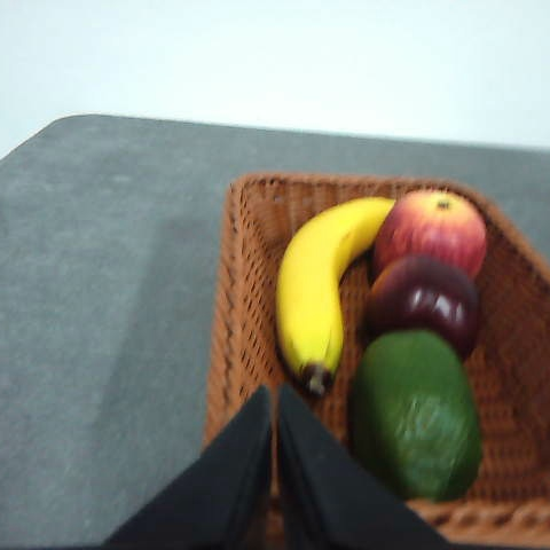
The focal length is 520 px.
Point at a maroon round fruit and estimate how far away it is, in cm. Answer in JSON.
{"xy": [426, 300], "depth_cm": 27.2}
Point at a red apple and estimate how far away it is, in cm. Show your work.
Location: (431, 228)
Edges: (381, 228), (486, 237)
Apparent size = sqrt((486 - 381)**2 + (237 - 228)**2) = 105 px
Physical size ~ 6.5 cm
Depth = focal length * physical size / apparent size = 520 * 6.5 / 105 = 32.2 cm
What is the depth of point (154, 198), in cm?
48.9
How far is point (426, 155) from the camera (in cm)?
65.9
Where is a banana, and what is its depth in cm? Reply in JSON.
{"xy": [314, 282], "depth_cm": 29.6}
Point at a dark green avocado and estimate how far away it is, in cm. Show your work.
Location: (415, 415)
Edges: (348, 415), (477, 415)
Apparent size = 477 - 348 = 129 px
Physical size ~ 5.7 cm
Depth = focal length * physical size / apparent size = 520 * 5.7 / 129 = 23.0 cm
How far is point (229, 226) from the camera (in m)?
0.320
